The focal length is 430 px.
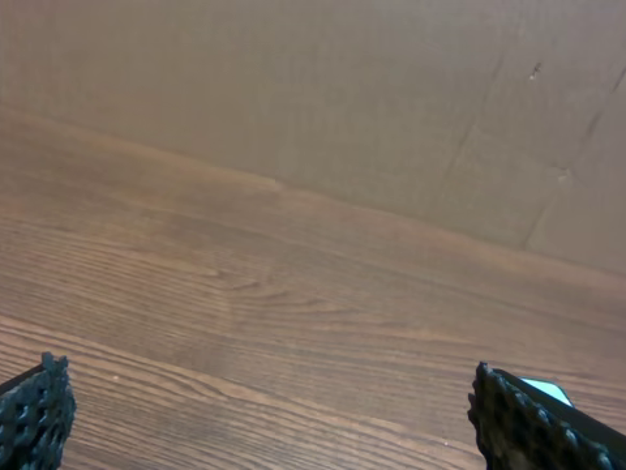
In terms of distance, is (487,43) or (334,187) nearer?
(487,43)

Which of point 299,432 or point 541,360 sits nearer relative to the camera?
point 299,432

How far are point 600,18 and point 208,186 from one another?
1.669 ft

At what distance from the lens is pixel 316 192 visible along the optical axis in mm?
623

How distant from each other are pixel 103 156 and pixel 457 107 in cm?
47.1

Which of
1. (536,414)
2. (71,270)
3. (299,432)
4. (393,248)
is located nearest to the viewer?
(536,414)

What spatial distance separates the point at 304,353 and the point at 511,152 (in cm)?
42.8

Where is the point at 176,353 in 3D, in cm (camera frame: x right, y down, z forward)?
(-10.0, 8.6, 30.3)

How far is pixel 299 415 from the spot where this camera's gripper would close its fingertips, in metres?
0.213

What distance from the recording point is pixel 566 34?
53.0 centimetres

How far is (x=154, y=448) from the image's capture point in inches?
9.41

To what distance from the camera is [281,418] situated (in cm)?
28.3

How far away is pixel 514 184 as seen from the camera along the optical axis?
0.616 meters

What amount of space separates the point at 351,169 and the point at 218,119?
0.203m

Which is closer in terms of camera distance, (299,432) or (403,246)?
(299,432)

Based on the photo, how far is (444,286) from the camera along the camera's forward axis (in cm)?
49.2

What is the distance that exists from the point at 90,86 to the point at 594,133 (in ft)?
2.258

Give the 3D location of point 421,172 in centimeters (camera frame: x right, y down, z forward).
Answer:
(15.2, -8.8, 61.5)

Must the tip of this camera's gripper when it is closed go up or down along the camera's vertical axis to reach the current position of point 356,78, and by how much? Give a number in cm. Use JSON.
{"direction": "up", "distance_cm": 23.8}

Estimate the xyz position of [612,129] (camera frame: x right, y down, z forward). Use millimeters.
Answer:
(384, -136, 577)

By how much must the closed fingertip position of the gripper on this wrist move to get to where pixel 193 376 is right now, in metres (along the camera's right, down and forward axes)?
(-0.074, 0.065, 0.195)

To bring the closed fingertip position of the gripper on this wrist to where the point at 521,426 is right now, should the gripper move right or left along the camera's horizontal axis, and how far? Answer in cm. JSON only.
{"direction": "right", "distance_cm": 4.8}

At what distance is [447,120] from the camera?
0.581 metres

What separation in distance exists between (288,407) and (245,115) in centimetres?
42.1

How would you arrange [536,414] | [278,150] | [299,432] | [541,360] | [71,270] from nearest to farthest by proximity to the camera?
1. [536,414]
2. [299,432]
3. [71,270]
4. [541,360]
5. [278,150]

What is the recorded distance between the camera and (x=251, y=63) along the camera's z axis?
1.833ft

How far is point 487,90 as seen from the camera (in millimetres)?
562
